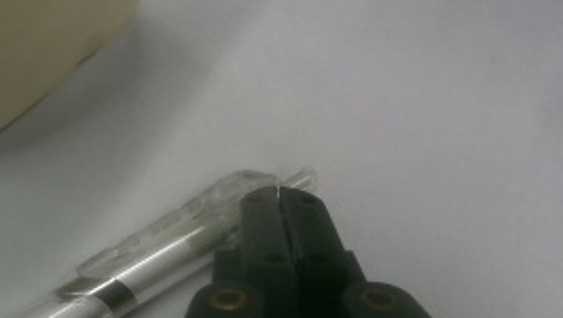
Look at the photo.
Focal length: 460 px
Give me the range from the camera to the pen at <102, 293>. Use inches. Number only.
3.4
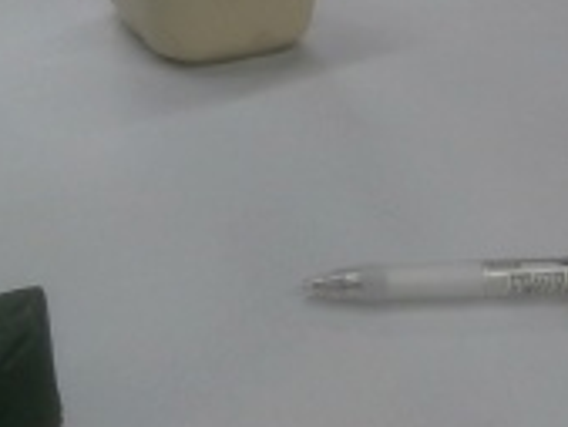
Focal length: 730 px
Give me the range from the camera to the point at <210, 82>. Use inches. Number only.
12.7
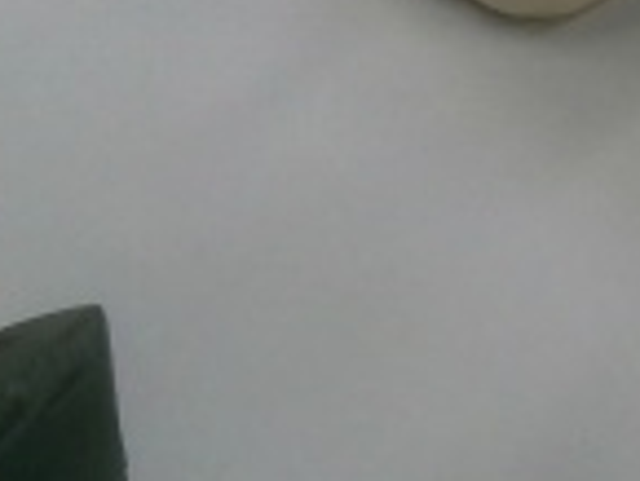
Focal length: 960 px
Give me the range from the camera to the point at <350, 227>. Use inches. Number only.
7.7
